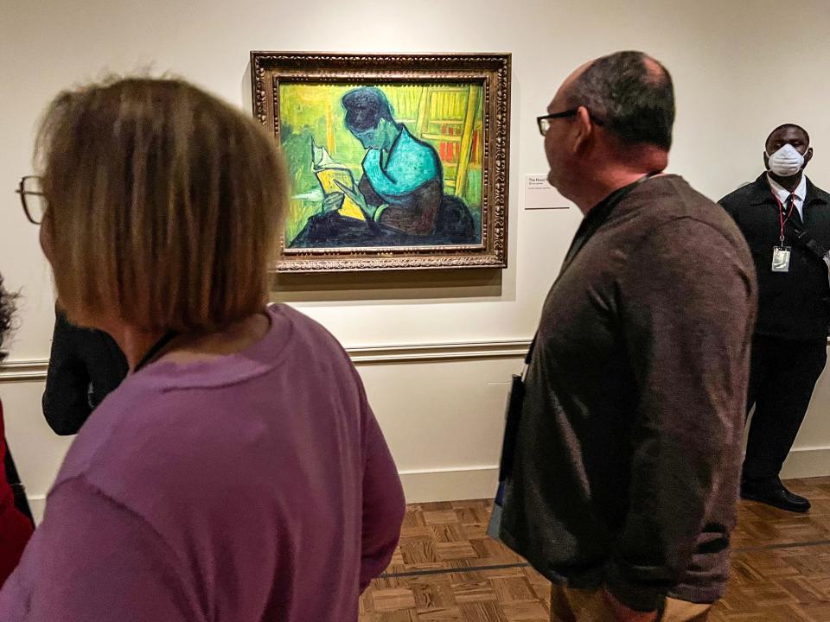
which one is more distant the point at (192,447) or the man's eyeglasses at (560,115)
The man's eyeglasses at (560,115), it's more distant.

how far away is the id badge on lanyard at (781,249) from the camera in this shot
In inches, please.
Its depth is about 127.2 in.

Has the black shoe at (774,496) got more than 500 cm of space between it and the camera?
No.

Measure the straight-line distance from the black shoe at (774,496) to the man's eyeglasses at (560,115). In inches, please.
I'd say 83.3 in.

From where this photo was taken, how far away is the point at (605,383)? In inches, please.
Somewhere near 68.5 in.

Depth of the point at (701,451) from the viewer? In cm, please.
Estimated at 165.2 cm.

